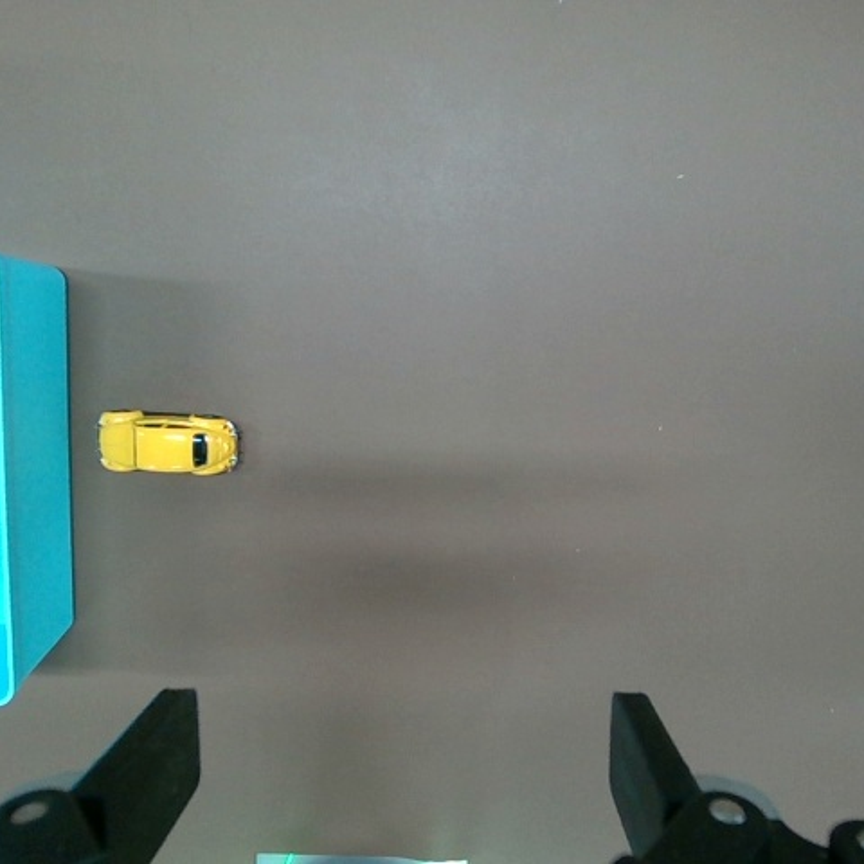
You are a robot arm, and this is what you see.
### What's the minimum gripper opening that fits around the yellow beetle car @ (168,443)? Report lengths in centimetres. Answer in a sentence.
Side to side, the width of the yellow beetle car @ (168,443) is about 4.4 cm.

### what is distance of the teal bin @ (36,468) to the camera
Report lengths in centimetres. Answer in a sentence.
The teal bin @ (36,468) is at a depth of 49.9 cm.

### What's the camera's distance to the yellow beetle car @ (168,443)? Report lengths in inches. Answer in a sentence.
Relative to the camera, the yellow beetle car @ (168,443) sits at a depth of 20.8 in.

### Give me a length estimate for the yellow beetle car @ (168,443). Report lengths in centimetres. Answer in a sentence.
Taking its longest dimension, the yellow beetle car @ (168,443) measures about 10.3 cm.

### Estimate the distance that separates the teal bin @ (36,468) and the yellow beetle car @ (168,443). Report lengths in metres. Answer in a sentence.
From the teal bin @ (36,468) to the yellow beetle car @ (168,443) it is 0.091 m.

